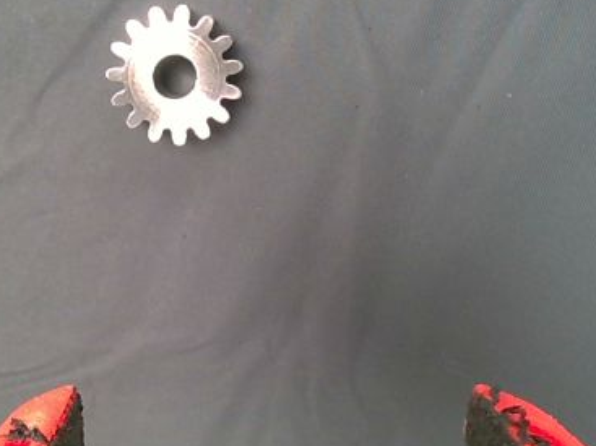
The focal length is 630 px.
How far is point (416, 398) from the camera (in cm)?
29.4
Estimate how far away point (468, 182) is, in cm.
26.1
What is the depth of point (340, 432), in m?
0.302
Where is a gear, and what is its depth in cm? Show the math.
Pixel: (164, 41)
Edge pixels: (127, 25), (215, 121)
Size in pixels = √((215 - 127)² + (121 - 25)²) = 130 px
Real size ≈ 4.9 cm
Depth = focal length × real size / size in pixels = 630 × 4.9 / 130 = 23.7 cm
